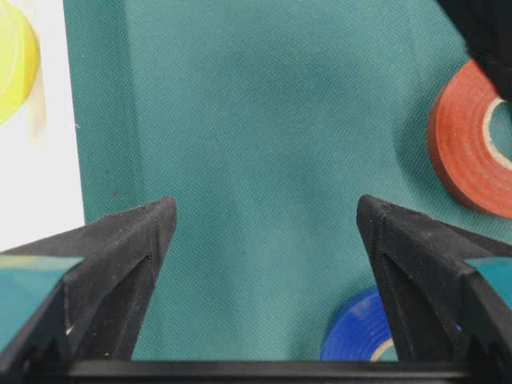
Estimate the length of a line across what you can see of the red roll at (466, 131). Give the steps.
True size ≈ 5.8 cm
Edge pixels: (458, 72), (477, 209)
Size in pixels = sqrt((477 - 458)^2 + (209 - 72)^2) = 138 px
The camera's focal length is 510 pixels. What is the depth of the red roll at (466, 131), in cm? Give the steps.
Depth = focal length * true size / size in pixels = 510 * 5.8 / 138 = 21.4 cm
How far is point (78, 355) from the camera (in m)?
0.121
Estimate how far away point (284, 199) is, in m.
0.234
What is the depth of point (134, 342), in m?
0.136
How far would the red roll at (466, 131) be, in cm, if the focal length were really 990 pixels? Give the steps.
Depth = focal length * true size / size in pixels = 990 * 5.8 / 138 = 41.6 cm
